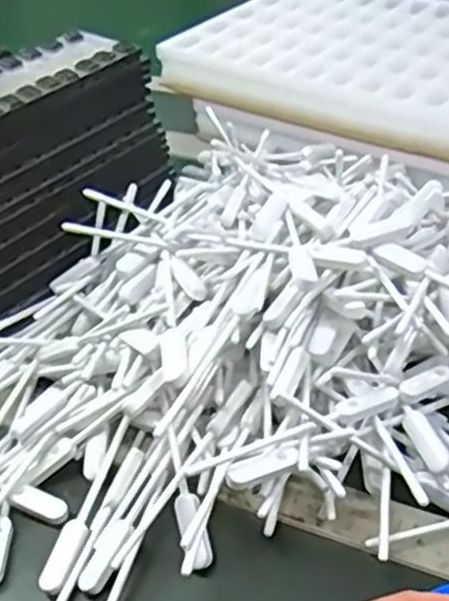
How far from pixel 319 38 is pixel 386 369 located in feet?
1.545

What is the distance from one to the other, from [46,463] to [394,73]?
0.485 metres

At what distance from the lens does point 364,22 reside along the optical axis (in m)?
0.828

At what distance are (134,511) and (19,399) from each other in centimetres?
14.3

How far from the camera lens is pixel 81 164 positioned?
576 millimetres

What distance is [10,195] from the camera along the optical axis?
544 millimetres

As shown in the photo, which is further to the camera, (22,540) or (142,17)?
(142,17)

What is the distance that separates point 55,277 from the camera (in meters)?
0.583

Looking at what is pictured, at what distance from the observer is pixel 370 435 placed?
18.01 inches

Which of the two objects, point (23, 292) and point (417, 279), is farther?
point (23, 292)

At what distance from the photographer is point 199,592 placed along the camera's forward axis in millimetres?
425

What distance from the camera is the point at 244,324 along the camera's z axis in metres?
0.482

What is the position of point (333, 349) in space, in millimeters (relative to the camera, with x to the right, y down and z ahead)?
(72, 32, 477)

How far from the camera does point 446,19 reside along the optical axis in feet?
2.652

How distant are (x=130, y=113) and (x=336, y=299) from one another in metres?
0.241

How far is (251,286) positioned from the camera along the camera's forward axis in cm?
49.4

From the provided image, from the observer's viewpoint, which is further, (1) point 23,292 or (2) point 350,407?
(1) point 23,292

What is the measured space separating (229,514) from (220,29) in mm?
579

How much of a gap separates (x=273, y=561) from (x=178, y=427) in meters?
0.103

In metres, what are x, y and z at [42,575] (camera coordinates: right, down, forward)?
(-0.107, 0.163, 0.436)

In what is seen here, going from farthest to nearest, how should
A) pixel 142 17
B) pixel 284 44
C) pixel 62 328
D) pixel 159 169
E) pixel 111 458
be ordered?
1. pixel 142 17
2. pixel 284 44
3. pixel 159 169
4. pixel 62 328
5. pixel 111 458

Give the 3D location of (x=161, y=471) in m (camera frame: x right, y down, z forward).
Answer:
(-0.039, 0.107, 0.457)

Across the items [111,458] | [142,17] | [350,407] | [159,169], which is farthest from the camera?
[142,17]
